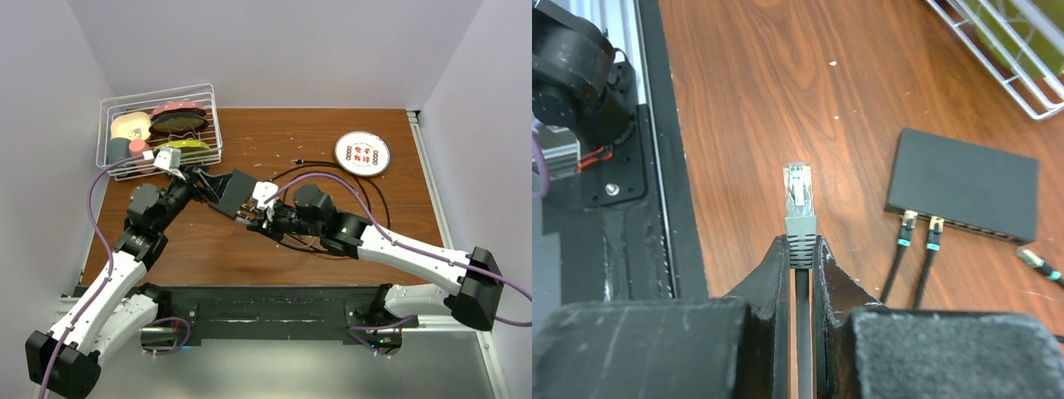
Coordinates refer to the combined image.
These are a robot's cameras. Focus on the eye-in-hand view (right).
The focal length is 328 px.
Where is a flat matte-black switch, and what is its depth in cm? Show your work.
Location: (964, 175)
Edges: (893, 167), (1037, 202)
Apparent size = sqrt((1037 - 893)^2 + (202 - 167)^2) = 148 px
Physical size ≈ 15.9 cm
Distance = focal length * physical size / apparent size = 328 * 15.9 / 148 = 35.2 cm
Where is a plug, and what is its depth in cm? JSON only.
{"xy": [798, 187], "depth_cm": 13.1}
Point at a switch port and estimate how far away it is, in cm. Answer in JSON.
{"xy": [981, 229], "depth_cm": 34.4}
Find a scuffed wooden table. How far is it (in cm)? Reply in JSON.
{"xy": [748, 100], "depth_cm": 42.4}
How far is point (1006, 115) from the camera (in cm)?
41.9
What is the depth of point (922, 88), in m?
0.43
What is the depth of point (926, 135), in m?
0.38
